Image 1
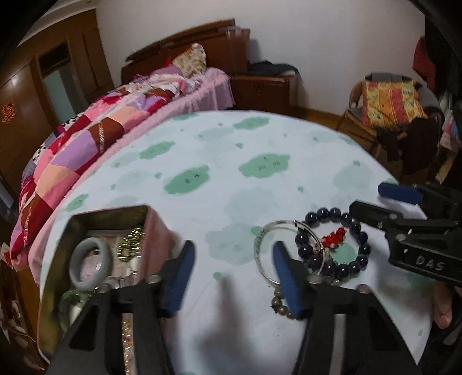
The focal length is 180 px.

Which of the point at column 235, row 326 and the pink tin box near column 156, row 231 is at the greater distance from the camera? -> It would be the pink tin box near column 156, row 231.
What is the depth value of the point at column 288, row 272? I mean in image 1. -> Around 8.3 centimetres.
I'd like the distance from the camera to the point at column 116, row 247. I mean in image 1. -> It's roughly 17.7 centimetres from the lens.
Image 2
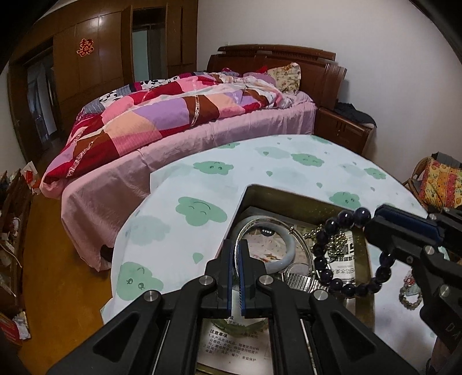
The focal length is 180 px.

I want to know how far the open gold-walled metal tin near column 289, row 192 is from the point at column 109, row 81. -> Close to 317.0 centimetres.
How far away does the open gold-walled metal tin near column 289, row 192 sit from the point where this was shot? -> Estimated at 19.9 centimetres.
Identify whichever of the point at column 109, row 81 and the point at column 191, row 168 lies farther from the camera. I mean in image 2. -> The point at column 109, row 81, I'd say.
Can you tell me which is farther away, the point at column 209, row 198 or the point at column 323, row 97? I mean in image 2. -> The point at column 323, row 97 is more distant.
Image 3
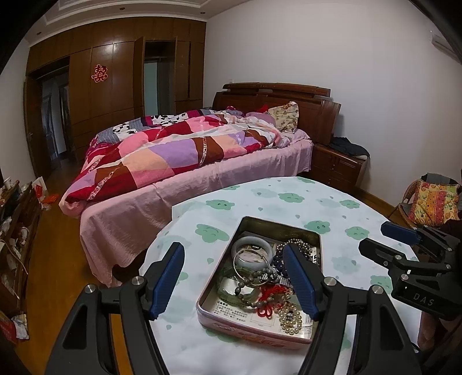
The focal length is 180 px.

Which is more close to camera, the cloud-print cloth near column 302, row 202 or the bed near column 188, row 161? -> The cloud-print cloth is closer to the camera.
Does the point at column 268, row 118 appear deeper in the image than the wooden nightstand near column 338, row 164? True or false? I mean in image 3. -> True.
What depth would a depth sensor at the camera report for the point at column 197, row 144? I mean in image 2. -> I'd estimate 77.4 centimetres.
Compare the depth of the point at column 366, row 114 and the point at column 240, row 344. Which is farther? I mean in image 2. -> Farther: the point at column 366, row 114
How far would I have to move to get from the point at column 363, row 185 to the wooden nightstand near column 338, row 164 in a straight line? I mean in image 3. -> approx 52.6 centimetres
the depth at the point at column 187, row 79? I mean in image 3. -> I'd say 272.9 centimetres.
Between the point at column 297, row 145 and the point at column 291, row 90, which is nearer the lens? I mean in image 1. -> The point at column 297, row 145 is nearer the lens.
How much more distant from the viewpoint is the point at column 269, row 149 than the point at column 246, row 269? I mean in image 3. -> 107.5 centimetres farther.
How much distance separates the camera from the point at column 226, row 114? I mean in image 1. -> Around 34.8 centimetres.
